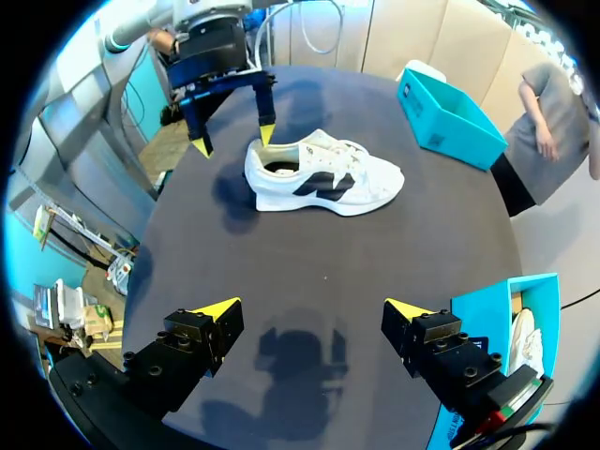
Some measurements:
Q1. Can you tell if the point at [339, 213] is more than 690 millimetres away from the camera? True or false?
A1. false

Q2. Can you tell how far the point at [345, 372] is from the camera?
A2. About 24.0 centimetres from the camera.

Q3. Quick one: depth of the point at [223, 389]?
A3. 21.3 centimetres.

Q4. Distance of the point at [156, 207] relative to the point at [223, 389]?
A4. About 40.1 centimetres, straight-line.

